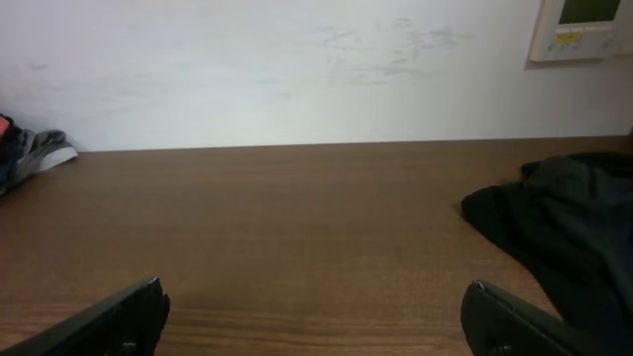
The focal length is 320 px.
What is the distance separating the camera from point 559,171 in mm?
395

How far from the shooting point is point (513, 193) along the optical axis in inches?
15.16

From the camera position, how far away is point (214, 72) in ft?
1.872

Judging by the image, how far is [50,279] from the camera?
1.144 feet

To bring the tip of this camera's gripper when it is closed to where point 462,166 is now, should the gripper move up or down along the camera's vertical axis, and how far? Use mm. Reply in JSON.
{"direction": "up", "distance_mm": 52}

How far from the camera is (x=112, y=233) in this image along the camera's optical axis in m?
0.414

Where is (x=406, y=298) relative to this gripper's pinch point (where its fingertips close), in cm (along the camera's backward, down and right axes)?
(-20.6, 7.9, 8.7)

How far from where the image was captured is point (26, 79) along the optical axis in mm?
592

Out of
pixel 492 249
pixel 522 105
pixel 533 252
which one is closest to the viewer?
pixel 533 252

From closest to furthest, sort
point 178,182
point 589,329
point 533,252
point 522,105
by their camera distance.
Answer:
point 589,329, point 533,252, point 178,182, point 522,105

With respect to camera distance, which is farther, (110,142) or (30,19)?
(110,142)

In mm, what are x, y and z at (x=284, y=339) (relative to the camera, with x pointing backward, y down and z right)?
(-272, 138, -25)

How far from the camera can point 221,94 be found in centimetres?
59.0

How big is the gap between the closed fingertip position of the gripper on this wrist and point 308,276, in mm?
246

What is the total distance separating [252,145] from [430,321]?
0.467 meters

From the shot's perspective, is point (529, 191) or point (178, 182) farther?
point (178, 182)

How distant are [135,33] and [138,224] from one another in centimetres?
33.8

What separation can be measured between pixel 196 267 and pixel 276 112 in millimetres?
339

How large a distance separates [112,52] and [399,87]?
1.676 feet

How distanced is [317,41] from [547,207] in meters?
0.409

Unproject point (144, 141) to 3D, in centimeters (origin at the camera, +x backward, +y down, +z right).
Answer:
(-64.5, -7.2, -34.1)

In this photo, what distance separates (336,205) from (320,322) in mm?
185

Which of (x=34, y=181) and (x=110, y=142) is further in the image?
(x=110, y=142)

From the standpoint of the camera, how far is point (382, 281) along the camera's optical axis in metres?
0.321

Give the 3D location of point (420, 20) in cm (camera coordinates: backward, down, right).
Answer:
(-51.4, -25.3, 17.3)

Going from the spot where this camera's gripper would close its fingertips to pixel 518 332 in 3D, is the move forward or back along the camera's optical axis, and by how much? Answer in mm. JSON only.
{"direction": "back", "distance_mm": 24}

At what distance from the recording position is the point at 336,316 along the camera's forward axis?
0.945 ft
